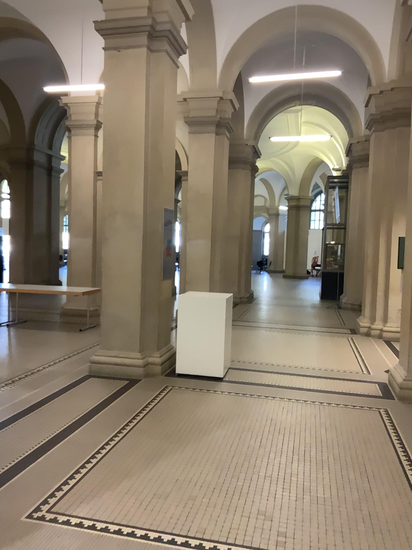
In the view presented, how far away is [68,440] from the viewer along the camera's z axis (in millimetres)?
3652

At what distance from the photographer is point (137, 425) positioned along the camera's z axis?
159 inches

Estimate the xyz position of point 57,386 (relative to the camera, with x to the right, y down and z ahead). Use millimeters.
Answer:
(-1586, 1267, 4957)

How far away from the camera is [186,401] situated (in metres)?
4.69

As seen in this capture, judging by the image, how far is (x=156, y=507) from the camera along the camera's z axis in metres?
2.77

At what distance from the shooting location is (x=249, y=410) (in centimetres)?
448

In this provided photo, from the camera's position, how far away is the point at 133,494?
291 centimetres

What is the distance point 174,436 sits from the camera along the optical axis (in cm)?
383

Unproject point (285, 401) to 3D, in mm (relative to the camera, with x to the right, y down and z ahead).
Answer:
(831, 1373, 4762)

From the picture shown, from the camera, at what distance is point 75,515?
8.72 ft

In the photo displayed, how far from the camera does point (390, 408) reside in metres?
4.62

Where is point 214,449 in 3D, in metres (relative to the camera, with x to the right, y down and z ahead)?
(0.07, 1.41, 3.60)

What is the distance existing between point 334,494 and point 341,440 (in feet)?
2.90

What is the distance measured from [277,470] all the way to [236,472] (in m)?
0.30
